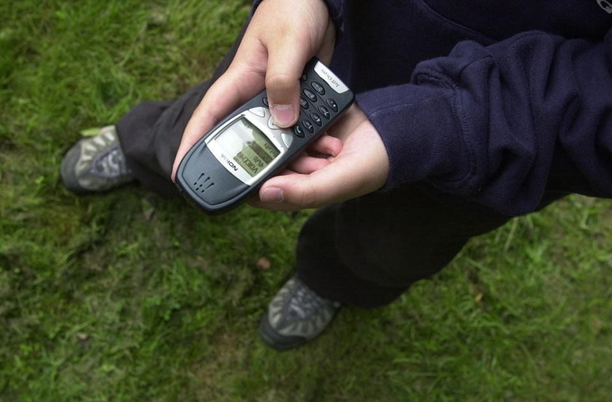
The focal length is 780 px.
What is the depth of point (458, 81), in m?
0.441
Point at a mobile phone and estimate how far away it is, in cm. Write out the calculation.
Position in the image: (258, 143)
Endpoints: (185, 196), (343, 83)
Apparent span = sqrt((343 - 185)^2 + (196 - 83)^2) = 194 px
Physical span: about 12.0 cm
Distance = focal length * physical span / apparent span = 780 * 12.0 / 194 = 48.2 cm
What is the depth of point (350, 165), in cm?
43.8
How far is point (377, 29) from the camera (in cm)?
48.9
